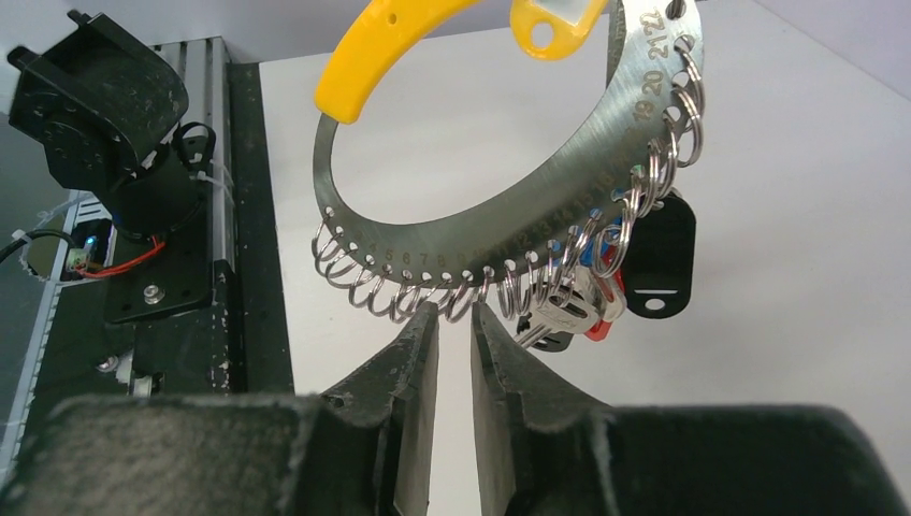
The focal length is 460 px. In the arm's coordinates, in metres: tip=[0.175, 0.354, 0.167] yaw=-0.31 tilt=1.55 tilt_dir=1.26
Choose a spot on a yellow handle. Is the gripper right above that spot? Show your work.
Yellow handle: at (574, 32)
Spot straight below the gripper: (453, 311)
Offset right in the image ≈ 0.032 m
Offset up in the image ≈ 0.039 m
Image right, in the arm's axes = (cos(yaw), sin(yaw)) = (cos(-0.31), sin(-0.31)) = (0.952, -0.305)
Image up, in the arm's axes = (-sin(yaw), cos(yaw)) = (0.305, 0.952)
Move = offset right × image right + offset up × image up = 0.032 × (0.952, -0.305) + 0.039 × (0.305, 0.952) = (0.042, 0.027) m
New position = tip + move = (0.175, 0.354) + (0.042, 0.027) = (0.217, 0.381) m
Distance to move = √(0.042² + 0.027²) = 0.050 m
Lined up (within 0.02 m)? 0.050 ≥ 0.02, so no
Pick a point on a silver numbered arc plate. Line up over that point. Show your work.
Silver numbered arc plate: at (470, 241)
Spot straight below the gripper: (453, 311)
Offset right in the image ≈ 0.005 m
Offset up in the image ≈ 0.009 m
Image right, in the arm's axes = (cos(yaw), sin(yaw)) = (cos(-0.31), sin(-0.31)) = (0.952, -0.305)
Image up, in the arm's axes = (-sin(yaw), cos(yaw)) = (0.305, 0.952)
Move = offset right × image right + offset up × image up = 0.005 × (0.952, -0.305) + 0.009 × (0.305, 0.952) = (0.008, 0.007) m
New position = tip + move = (0.175, 0.354) + (0.008, 0.007) = (0.183, 0.361) m
Distance to move = √(0.008² + 0.007²) = 0.011 m
Lined up before moving (within 0.02 m)? 0.011 < 0.02, so yes
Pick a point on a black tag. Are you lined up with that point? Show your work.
Black tag: at (655, 269)
Spot straight below the gripper: (453, 311)
Offset right in the image ≈ 0.061 m
Offset up in the image ≈ 0.005 m
Image right, in the arm's axes = (cos(yaw), sin(yaw)) = (cos(-0.31), sin(-0.31)) = (0.952, -0.305)
Image up, in the arm's axes = (-sin(yaw), cos(yaw)) = (0.305, 0.952)
Move = offset right × image right + offset up × image up = 0.061 × (0.952, -0.305) + 0.005 × (0.305, 0.952) = (0.060, -0.014) m
New position = tip + move = (0.175, 0.354) + (0.060, -0.014) = (0.235, 0.340) m
Distance to move = √(0.060² + (-0.014)²) = 0.062 m
Lined up (within 0.02 m)? 0.062 ≥ 0.02, so no
